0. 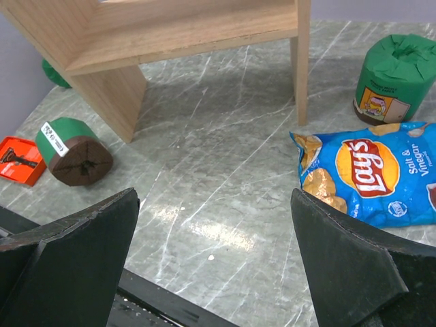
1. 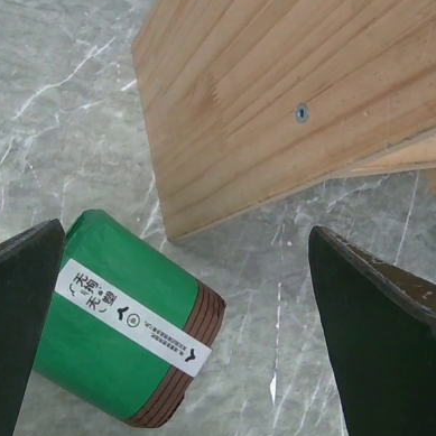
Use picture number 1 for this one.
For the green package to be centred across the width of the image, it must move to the right.
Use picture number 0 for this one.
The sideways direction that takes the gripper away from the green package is left.
